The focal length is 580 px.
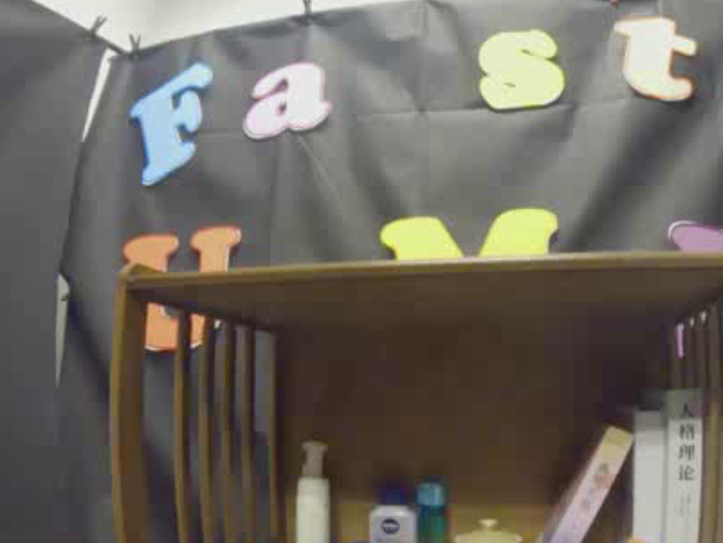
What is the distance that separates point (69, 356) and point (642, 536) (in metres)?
1.293

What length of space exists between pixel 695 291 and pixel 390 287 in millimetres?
269

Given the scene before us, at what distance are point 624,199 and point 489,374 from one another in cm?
60.6

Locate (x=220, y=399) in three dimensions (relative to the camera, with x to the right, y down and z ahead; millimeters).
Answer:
(-179, 175, 689)

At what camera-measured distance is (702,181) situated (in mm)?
1006

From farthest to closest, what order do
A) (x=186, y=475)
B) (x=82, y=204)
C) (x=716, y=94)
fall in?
1. (x=82, y=204)
2. (x=716, y=94)
3. (x=186, y=475)

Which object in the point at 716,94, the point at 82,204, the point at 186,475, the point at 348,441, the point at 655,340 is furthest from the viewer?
the point at 82,204

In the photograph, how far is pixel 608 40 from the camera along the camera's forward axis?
1.206 metres

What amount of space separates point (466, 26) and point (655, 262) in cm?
120.8

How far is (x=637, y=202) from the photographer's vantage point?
107.2 centimetres

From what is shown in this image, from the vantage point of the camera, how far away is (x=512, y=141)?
120.1 centimetres

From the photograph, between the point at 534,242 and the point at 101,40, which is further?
the point at 101,40

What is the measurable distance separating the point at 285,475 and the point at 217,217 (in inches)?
30.28

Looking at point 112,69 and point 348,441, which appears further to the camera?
point 112,69

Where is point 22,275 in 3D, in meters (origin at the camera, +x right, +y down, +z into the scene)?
(-0.815, -0.013, 1.205)

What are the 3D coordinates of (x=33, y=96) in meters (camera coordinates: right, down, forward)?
(-0.884, -0.535, 1.270)

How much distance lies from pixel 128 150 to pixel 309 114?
0.526 meters

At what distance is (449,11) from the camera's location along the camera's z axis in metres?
1.386

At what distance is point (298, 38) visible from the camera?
1.487m

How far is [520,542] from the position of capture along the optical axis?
600 millimetres

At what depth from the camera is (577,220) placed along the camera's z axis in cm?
108.5

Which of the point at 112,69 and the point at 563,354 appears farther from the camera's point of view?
the point at 112,69

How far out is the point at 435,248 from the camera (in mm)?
1179
